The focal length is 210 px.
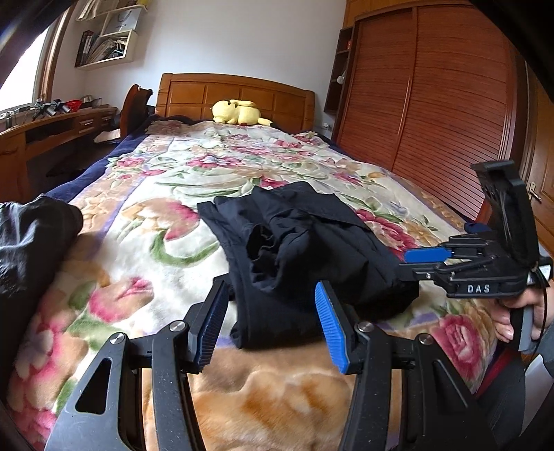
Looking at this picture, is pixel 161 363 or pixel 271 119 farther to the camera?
pixel 271 119

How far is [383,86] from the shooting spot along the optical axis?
1033 mm

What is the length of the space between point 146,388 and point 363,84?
1815 mm

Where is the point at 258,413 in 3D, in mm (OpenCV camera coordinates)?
(-8, 114, 100)

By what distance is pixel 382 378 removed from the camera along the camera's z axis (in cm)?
4.8

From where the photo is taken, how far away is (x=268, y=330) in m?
0.160

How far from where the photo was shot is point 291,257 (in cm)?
17.0

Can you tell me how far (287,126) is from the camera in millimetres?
1709

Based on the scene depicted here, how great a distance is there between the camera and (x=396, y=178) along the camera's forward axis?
0.795m

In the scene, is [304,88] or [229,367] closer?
[229,367]

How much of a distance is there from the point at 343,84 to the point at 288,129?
2.122 feet

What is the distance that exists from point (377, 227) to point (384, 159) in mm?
933

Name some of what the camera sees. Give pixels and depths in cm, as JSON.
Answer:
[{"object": "floral-blanketed bed", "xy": [166, 250], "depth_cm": 26.7}, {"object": "wooden headboard", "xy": [194, 93], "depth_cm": 136.5}, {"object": "yellow plush toy", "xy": [239, 113], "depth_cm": 136.5}]

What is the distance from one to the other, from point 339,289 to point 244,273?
86 millimetres

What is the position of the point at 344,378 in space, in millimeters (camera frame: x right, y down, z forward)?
(62, 122, 143)

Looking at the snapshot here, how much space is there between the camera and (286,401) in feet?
0.374

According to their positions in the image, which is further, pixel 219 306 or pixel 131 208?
pixel 131 208

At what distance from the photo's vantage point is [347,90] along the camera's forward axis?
1376mm
